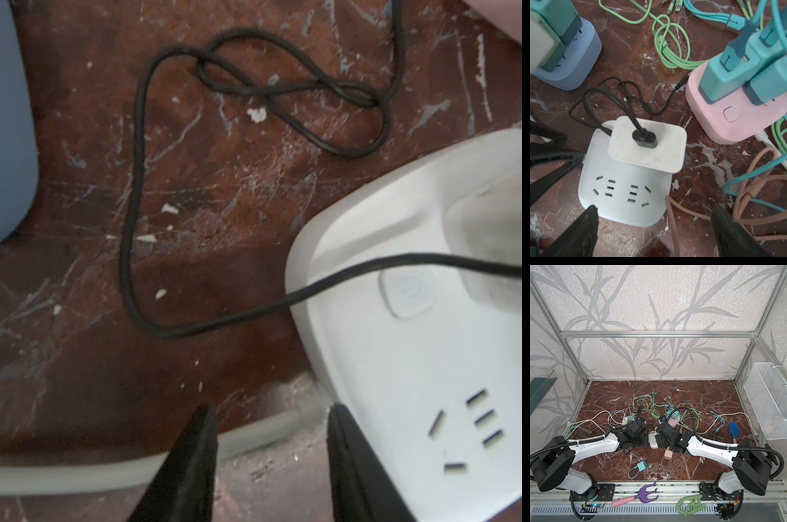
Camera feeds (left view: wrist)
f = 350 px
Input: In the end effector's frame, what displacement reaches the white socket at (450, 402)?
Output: Right 2.0 in / up 0.0 in / forward 0.3 in.
